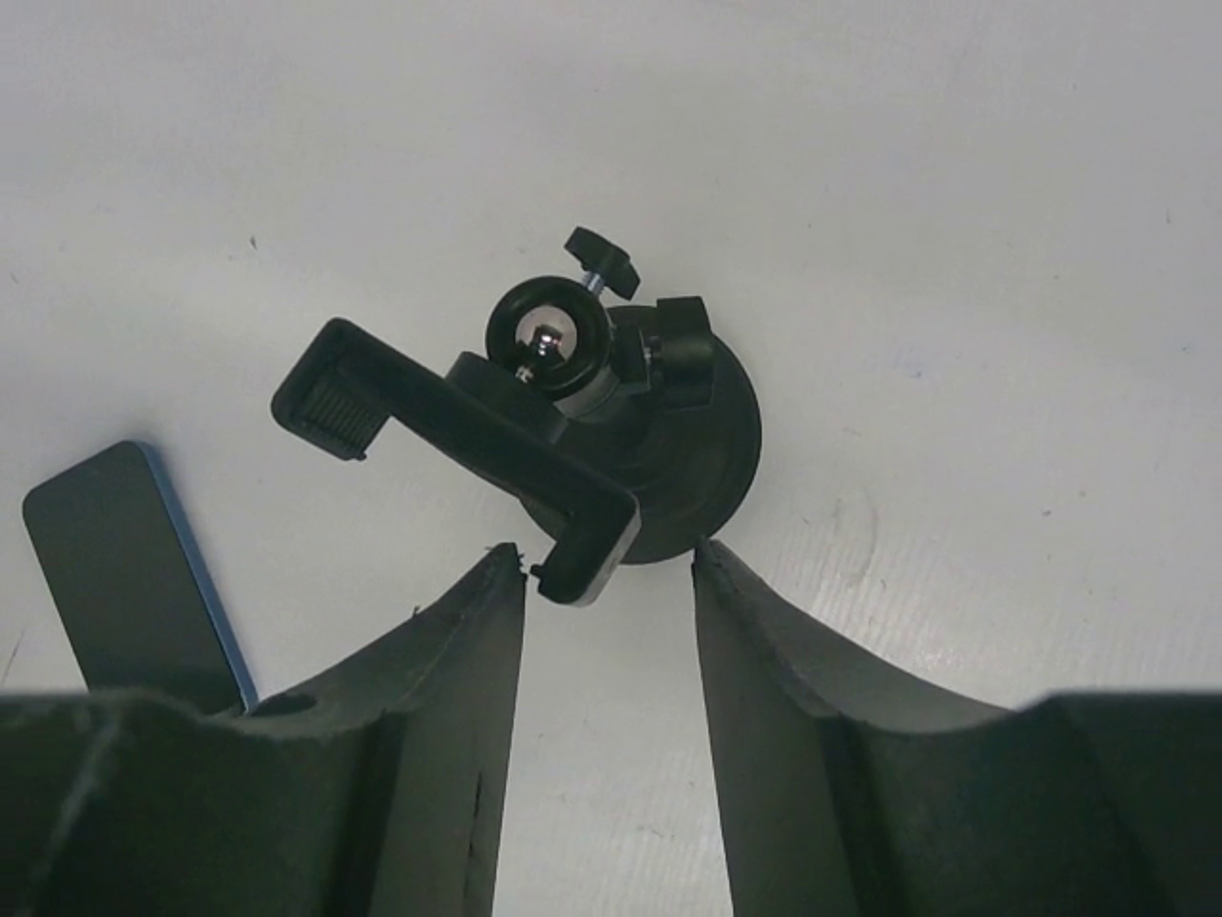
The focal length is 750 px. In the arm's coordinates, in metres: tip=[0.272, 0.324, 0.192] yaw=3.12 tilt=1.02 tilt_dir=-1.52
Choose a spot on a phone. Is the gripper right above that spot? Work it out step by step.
Phone: at (134, 593)
Going straight down, the gripper lands at: (606, 556)
Error right in the image ~ -0.243 m
Error up in the image ~ -0.012 m
Image right, in the arm's axes = (cos(yaw), sin(yaw)) = (cos(3.12), sin(3.12)) = (-1.000, 0.022)
Image up, in the arm's axes = (-sin(yaw), cos(yaw)) = (-0.022, -1.000)
Move = error right * image right + error up * image up = -0.243 * (-1.000, 0.022) + (-0.012) * (-0.022, -1.000) = (0.243, 0.007) m
New position = tip + move = (0.272, 0.324) + (0.243, 0.007) = (0.515, 0.331) m
Distance to move = sqrt(0.243**2 + 0.007**2) = 0.243 m
Lined up (within 0.02 m)? 0.243 >= 0.02, so no
